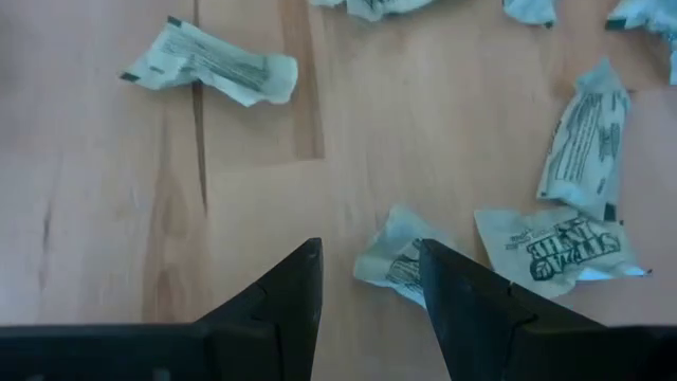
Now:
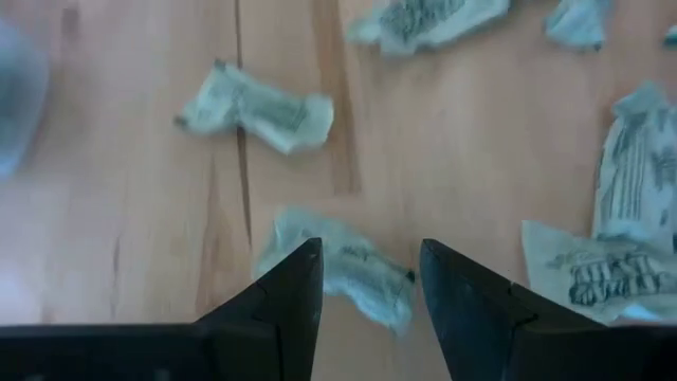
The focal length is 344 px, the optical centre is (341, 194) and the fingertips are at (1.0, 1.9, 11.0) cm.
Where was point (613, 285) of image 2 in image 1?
[565, 255]
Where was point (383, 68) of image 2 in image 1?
[348, 33]
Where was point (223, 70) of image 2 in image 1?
[178, 27]
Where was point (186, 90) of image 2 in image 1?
[135, 46]
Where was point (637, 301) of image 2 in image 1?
[588, 264]
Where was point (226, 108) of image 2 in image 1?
[181, 65]
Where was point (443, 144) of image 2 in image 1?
[407, 111]
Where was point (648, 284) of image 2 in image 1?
[595, 246]
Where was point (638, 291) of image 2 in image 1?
[587, 255]
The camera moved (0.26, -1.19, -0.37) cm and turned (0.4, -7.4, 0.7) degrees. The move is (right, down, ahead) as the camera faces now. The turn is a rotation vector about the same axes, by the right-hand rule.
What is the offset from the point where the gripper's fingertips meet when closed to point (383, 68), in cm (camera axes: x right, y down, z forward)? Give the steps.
Same point in image 1: (348, 33)
Lens distortion: small
Corrected for the turn = (348, 33) rotated by (-0.4, 7.4, -0.7) degrees = (391, 34)
Parallax in y = 34 - 68 = -34 px
Pixels from centre = 34 - 194 = -160 px
Depth = (focal length * move down - pixels from centre * move ahead) / parallax = (344 * (-1.19) - (-160) * (-0.37)) / (-34) = (-409.36 - 59.2) / (-34) = -468.56 / (-34) = 13.8 cm
Right of the camera = (x - centre x) * depth / focal length = (383 - 341) * 13.8 / 344 = 1.7 cm
Down from the camera = (y - centre y) * depth / focal length = (68 - 194) * 13.8 / 344 = -5.1 cm
From the fingertips = (right, down, depth) - fingertips = (1.7, -5.1, 13.8) - (1.0, 1.9, 11.0) = (0.7, -7.0, 2.8) cm
Is that point where the fingertips would close? no
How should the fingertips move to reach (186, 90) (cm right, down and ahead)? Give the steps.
Same point in image 1: (135, 46)
Lens distortion: small
Corrected for the turn = (135, 46) rotated by (-0.4, 7.4, -0.7) degrees = (190, 60)
Parallax in y = 60 - 90 = -30 px
Pixels from centre = 60 - 194 = -134 px
Depth = (focal length * move down - pixels from centre * move ahead) / parallax = (344 * (-1.19) - (-134) * (-0.37)) / (-30) = (-409.36 - 49.58) / (-30) = -458.94 / (-30) = 15.3 cm
Right of the camera = (x - centre x) * depth / focal length = (186 - 341) * 15.3 / 344 = -6.9 cm
Down from the camera = (y - centre y) * depth / focal length = (90 - 194) * 15.3 / 344 = -4.6 cm
From the fingertips = (right, down, depth) - fingertips = (-6.9, -4.6, 15.3) - (1.0, 1.9, 11.0) = (-7.9, -6.5, 4.3) cm
Is that point where the fingertips would close? no
